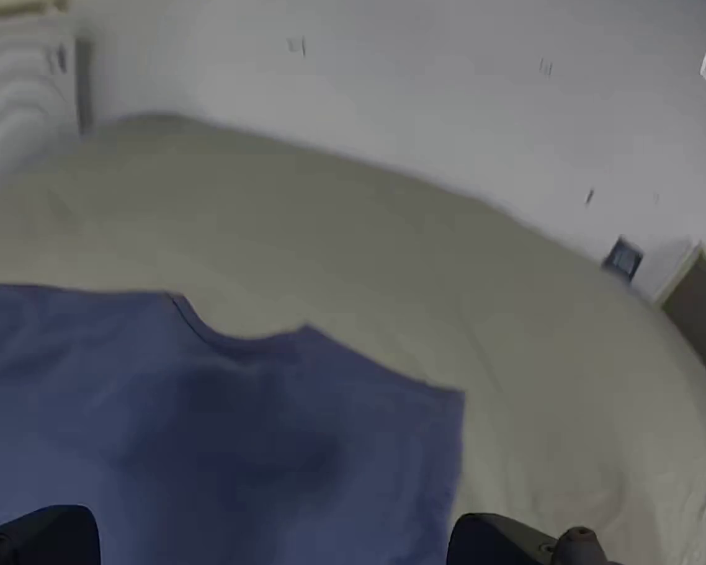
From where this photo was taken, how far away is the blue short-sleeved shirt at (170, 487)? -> ~18.0 cm
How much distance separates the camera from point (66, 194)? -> ~40.0 cm
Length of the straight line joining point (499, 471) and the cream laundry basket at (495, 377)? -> Cream laundry basket not visible
